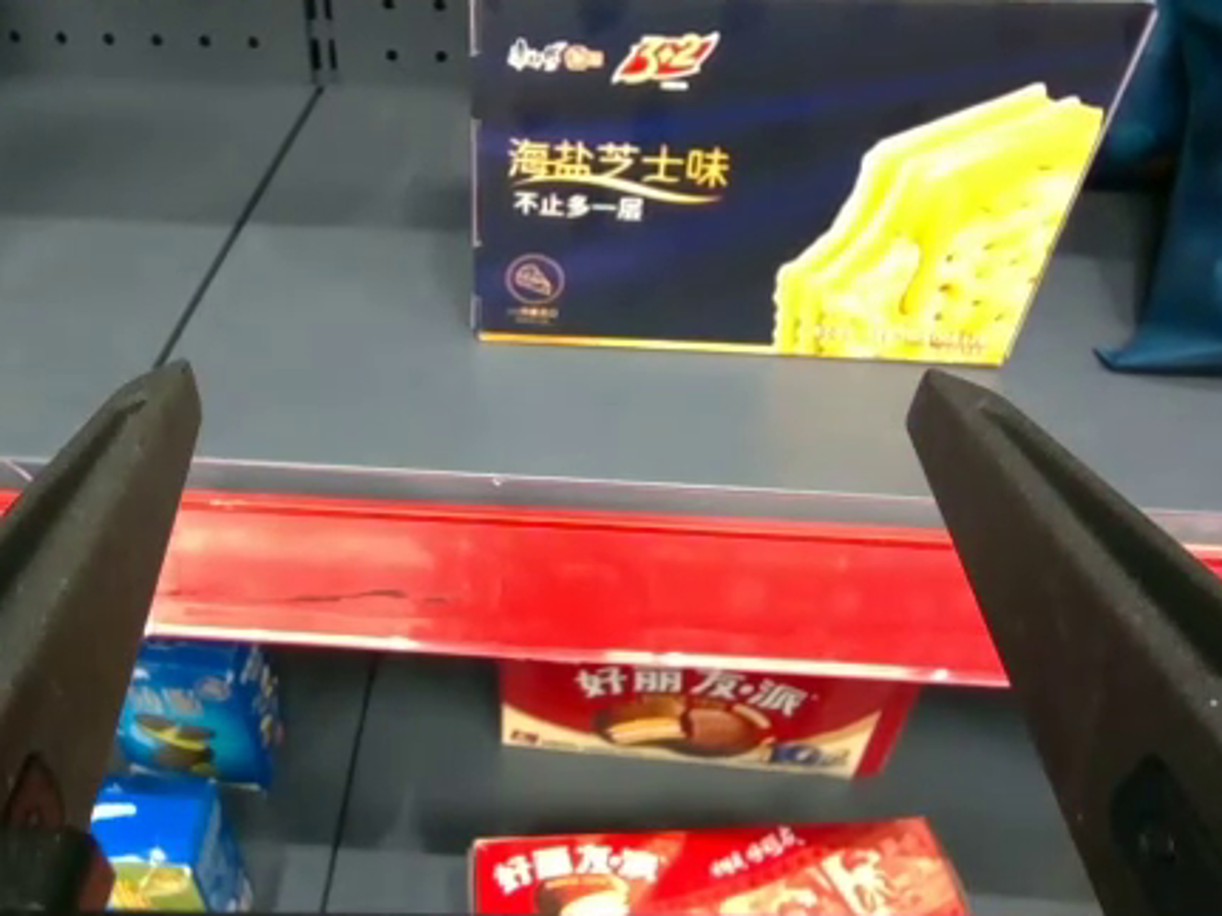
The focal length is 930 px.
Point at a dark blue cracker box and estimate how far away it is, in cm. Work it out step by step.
Pixel: (786, 137)
Edge pixels: (475, 148), (1084, 169)
Span in the image = sqrt((1084 - 475)^2 + (169 - 148)^2) = 609 px
True span ≈ 15.8 cm
Depth = focal length * true span / span in the image = 930 * 15.8 / 609 = 24.1 cm
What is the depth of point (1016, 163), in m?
0.239
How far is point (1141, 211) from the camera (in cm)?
34.9
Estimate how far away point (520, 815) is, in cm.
58.9
